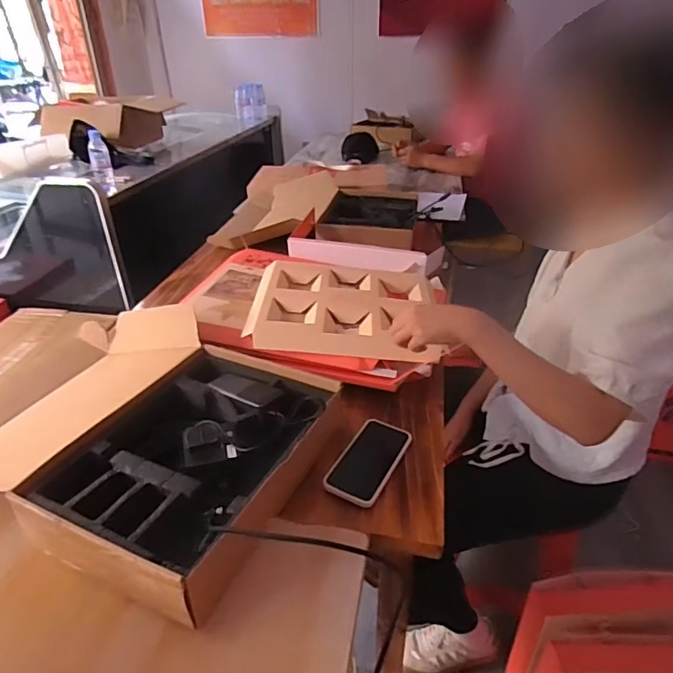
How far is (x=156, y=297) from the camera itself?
1227 millimetres

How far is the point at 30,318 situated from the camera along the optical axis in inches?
67.90

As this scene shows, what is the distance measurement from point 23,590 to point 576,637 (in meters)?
0.933

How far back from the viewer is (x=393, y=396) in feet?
2.863

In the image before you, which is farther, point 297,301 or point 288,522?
point 297,301

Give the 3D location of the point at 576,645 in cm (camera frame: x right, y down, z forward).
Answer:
(45.1, 58.1, 93.9)

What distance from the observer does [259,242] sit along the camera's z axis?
1296mm

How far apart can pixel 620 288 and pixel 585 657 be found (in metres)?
0.708

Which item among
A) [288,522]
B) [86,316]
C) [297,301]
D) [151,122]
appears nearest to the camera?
[288,522]

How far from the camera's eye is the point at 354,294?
105.8 centimetres

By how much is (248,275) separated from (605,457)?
79.1cm

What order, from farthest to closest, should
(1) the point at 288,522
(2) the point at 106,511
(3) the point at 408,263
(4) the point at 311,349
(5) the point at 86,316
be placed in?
(5) the point at 86,316 > (3) the point at 408,263 > (4) the point at 311,349 > (1) the point at 288,522 > (2) the point at 106,511

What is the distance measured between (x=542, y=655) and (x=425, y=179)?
1.980m

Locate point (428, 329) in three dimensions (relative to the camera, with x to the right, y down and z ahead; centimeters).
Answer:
(13.0, -1.0, 70.5)

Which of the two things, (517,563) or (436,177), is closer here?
(517,563)

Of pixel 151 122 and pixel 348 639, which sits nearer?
pixel 348 639

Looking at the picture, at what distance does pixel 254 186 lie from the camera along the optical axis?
71.55 inches

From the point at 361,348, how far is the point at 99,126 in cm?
184.3

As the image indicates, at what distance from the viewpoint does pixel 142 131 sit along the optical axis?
2330 millimetres

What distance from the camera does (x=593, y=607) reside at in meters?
0.989

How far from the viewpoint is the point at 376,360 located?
0.888 m

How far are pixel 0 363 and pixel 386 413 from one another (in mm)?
1291

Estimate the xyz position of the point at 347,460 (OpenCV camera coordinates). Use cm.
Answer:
(1.6, 18.2, 73.4)
